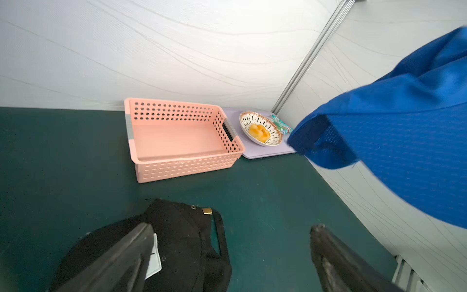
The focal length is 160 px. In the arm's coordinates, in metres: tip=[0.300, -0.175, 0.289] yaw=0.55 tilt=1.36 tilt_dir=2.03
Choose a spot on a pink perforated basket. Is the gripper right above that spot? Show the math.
Pink perforated basket: pixel (177, 136)
Going straight down, the gripper lands: below the picture
Error right in the picture ≈ -0.066 m
Error up in the picture ≈ 0.354 m
Picture right, in the arm's axes = (cos(yaw), sin(yaw)) = (cos(0.55), sin(0.55)) = (0.853, 0.523)
Picture up, in the arm's axes = (-sin(yaw), cos(yaw)) = (-0.523, 0.853)
Move = error right × picture right + error up × picture up = -0.066 × (0.853, 0.523) + 0.354 × (-0.523, 0.853) = (-0.241, 0.267) m
New position = tip + move = (0.300, -0.175) + (-0.241, 0.267) = (0.059, 0.092) m
Distance to move = √((-0.241)² + 0.267²) = 0.360 m
Lined up (within 0.02 m)? 0.360 ≥ 0.02, so no
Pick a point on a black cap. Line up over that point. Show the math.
Black cap: pixel (182, 240)
Going straight down, the gripper lands: below the picture
Error right in the picture ≈ -0.001 m
Error up in the picture ≈ 0.066 m
Picture right, in the arm's axes = (cos(yaw), sin(yaw)) = (cos(0.55), sin(0.55)) = (0.853, 0.523)
Picture up, in the arm's axes = (-sin(yaw), cos(yaw)) = (-0.523, 0.853)
Move = error right × picture right + error up × picture up = -0.001 × (0.853, 0.523) + 0.066 × (-0.523, 0.853) = (-0.035, 0.056) m
New position = tip + move = (0.300, -0.175) + (-0.035, 0.056) = (0.265, -0.119) m
Distance to move = √((-0.035)² + 0.056²) = 0.066 m
Lined up already (within 0.02 m)? 0.066 ≥ 0.02, so no
